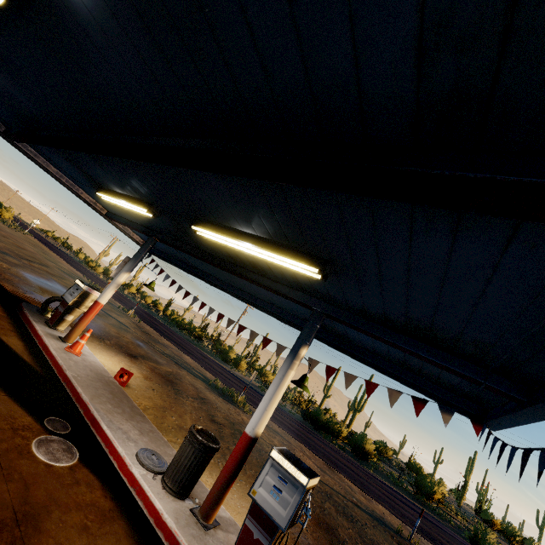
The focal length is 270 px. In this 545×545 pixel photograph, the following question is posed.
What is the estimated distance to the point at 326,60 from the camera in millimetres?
1587

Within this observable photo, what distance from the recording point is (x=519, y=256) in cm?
199

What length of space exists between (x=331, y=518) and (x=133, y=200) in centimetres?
1000

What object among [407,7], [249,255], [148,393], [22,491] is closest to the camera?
[407,7]

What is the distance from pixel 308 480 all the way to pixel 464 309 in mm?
3067

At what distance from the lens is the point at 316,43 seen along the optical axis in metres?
1.54

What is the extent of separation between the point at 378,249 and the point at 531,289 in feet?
4.10

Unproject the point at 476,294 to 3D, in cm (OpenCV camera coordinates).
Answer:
(197, 21, 263)

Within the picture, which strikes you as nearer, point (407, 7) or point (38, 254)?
point (407, 7)

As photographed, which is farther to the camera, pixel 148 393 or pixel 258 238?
pixel 148 393

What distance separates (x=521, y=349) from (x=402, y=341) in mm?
1644

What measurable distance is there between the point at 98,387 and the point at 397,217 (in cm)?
729

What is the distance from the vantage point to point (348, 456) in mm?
20484

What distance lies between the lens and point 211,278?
10.2 meters

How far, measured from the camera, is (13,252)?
1797cm

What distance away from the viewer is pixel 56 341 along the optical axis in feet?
24.5

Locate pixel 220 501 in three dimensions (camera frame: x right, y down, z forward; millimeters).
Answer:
(-835, 3645, 4344)

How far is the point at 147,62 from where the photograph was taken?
2432mm

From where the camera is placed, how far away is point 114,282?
27.4 feet

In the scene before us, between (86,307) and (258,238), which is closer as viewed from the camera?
(258,238)

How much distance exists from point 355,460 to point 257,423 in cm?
2062

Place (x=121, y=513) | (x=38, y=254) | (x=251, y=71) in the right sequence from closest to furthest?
(x=251, y=71) < (x=121, y=513) < (x=38, y=254)

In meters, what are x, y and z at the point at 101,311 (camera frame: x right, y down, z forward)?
(-10.34, 2.35, 16.50)
